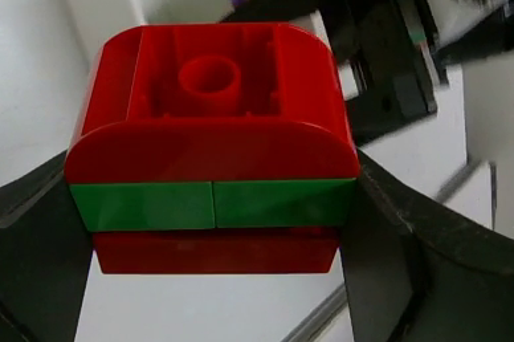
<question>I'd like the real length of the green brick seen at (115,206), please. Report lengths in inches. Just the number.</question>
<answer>1.2</answer>
